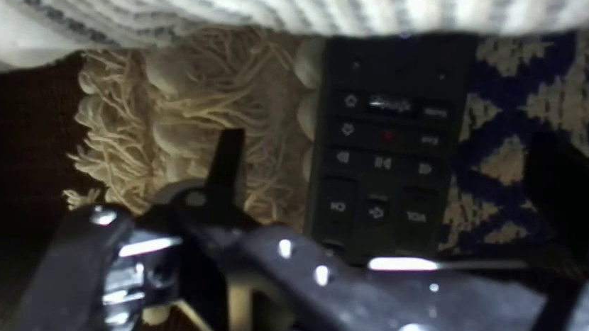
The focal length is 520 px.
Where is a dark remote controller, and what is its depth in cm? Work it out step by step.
Pixel: (393, 90)
Endpoints: (315, 139), (451, 154)
Size in pixels = sqrt((451 - 315)^2 + (154 - 139)^2) = 137 px
True size ≈ 4.5 cm
Depth = focal length * true size / size in pixels = 520 * 4.5 / 137 = 17.1 cm
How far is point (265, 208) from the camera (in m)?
0.19
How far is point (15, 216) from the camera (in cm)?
32.3
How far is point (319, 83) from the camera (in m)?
0.18
